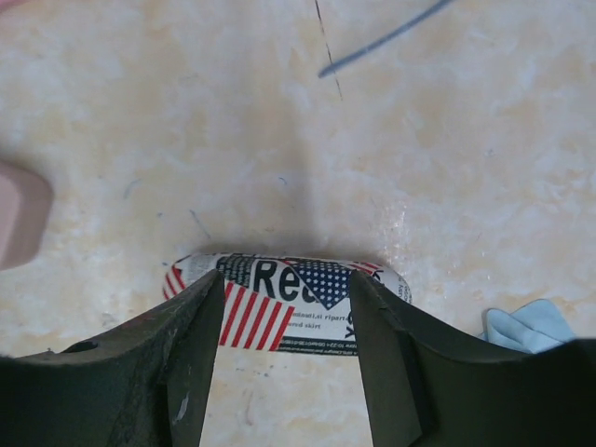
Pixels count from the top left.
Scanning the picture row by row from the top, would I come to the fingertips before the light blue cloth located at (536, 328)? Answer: Yes.
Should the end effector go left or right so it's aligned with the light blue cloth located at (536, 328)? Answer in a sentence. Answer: For the light blue cloth, it's right.
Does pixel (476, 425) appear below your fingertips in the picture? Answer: Yes.
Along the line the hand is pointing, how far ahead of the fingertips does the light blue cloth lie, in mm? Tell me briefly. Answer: The light blue cloth: 27 mm.
